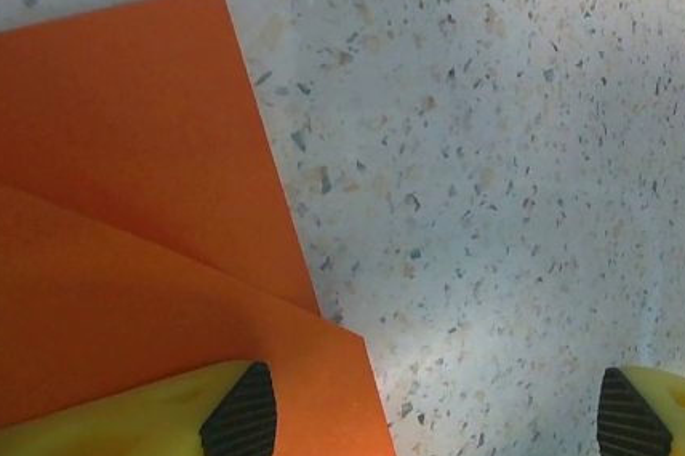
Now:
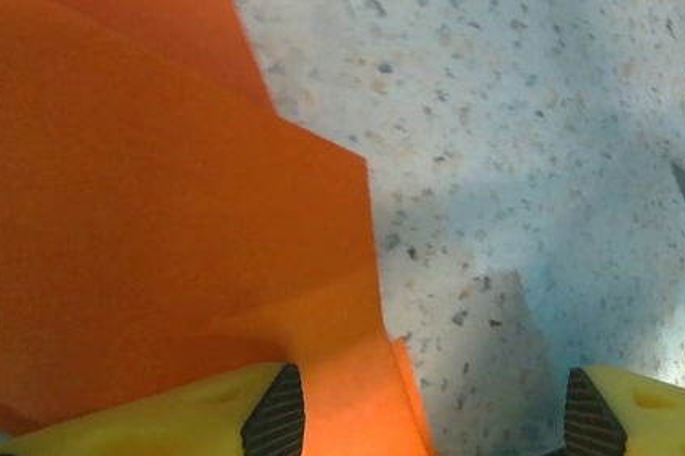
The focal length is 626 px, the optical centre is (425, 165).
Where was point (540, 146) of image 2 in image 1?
[537, 308]
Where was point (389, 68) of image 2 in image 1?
[419, 253]
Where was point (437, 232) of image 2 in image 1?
[444, 397]
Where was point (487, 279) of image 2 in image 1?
[482, 435]
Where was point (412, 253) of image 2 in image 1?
[421, 418]
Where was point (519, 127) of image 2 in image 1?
[521, 293]
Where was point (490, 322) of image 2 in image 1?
out of view
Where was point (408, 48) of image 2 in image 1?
[436, 234]
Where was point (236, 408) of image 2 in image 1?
on the gripper
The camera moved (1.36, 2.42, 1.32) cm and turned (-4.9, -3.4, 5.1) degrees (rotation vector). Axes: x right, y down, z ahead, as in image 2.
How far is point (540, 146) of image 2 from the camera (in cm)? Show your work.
In image 1: (537, 308)
Lens distortion: small
Corrected for the turn = (537, 308) rotated by (4.9, 3.4, -5.1) degrees = (584, 242)
Parallax in y = 242 − 146 = 96 px
Pixels from centre = 242 − 165 = 77 px
Depth = (focal length × move down − pixels from centre × move ahead) ÷ parallax = (626 × 2.42 − 77 × 1.32) ÷ 96 = (1514.92 − 101.64) ÷ 96 = 1413.28 ÷ 96 = 14.7 cm
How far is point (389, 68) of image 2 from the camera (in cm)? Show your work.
In image 1: (419, 253)
Lens distortion: small
Corrected for the turn = (419, 253) rotated by (4.9, 3.4, -5.1) degrees = (461, 198)
Parallax in y = 198 − 68 = 130 px
Pixels from centre = 198 − 165 = 33 px
Depth = (focal length × move down − pixels from centre × move ahead) ÷ parallax = (626 × 2.42 − 33 × 1.32) ÷ 130 = (1514.92 − 43.56) ÷ 130 = 1471.36 ÷ 130 = 11.3 cm
